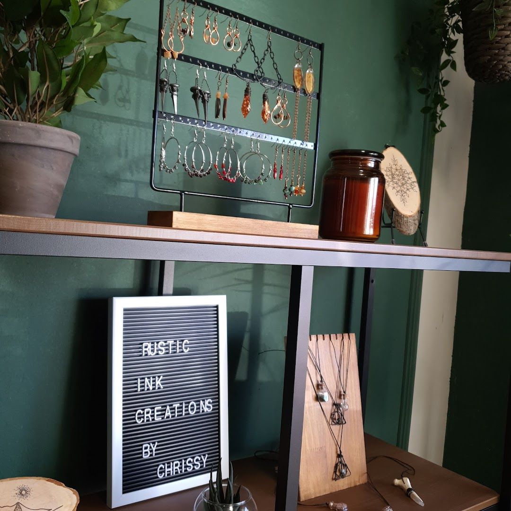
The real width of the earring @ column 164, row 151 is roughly 0.026 metres.
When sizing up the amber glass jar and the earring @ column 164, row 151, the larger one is the amber glass jar.
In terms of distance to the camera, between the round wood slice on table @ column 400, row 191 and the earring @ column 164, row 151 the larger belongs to the round wood slice on table.
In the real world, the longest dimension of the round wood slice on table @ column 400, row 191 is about 0.151 metres.
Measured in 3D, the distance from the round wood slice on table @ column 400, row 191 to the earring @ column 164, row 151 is 0.423 metres.
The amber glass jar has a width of 0.084 metres.
